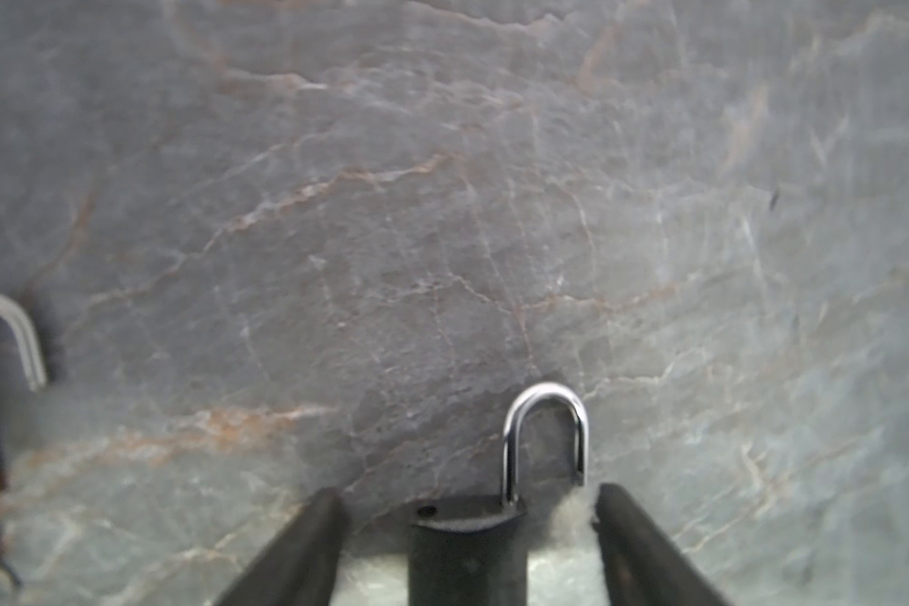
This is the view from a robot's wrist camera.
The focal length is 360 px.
The distance separating the black padlock at pixel (466, 556) from the fingertips is 1 cm.
